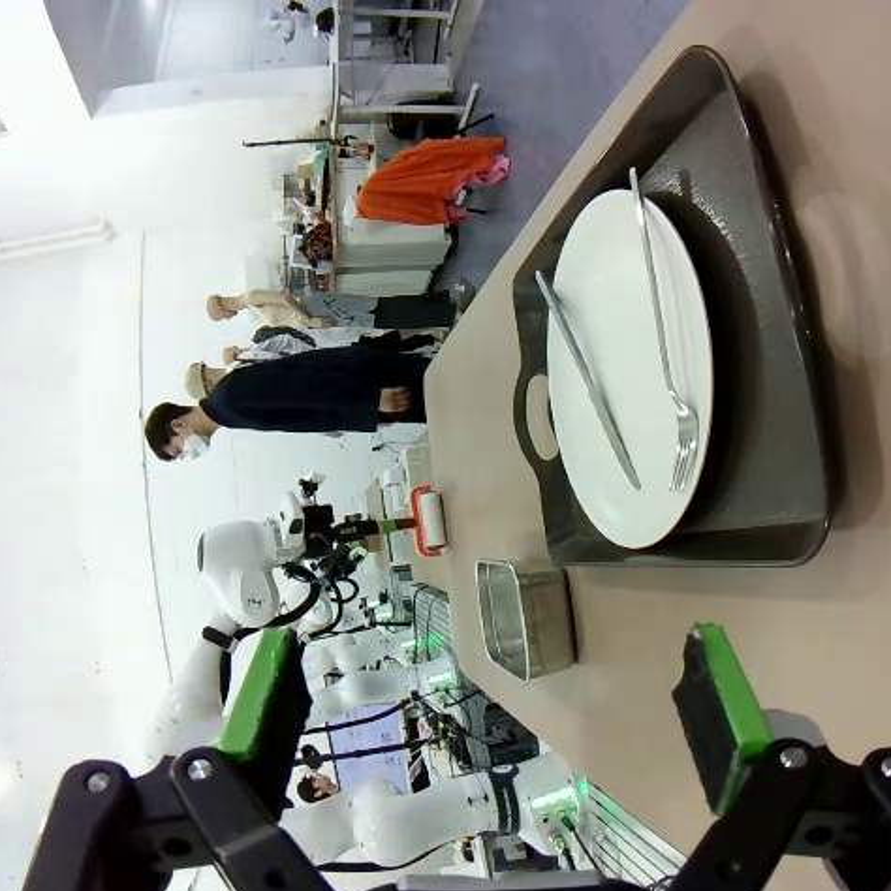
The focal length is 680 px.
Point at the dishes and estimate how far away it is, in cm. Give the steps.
Location: (626, 367)
Opposite edges: (629, 192), (629, 546)
Size in pixels = 546 - 192 = 354 px
True size: about 25.4 cm
Depth = focal length * true size / size in pixels = 680 * 25.4 / 354 = 48.8 cm
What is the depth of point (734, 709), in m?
0.105
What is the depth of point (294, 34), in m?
3.650
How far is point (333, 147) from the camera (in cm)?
359.3
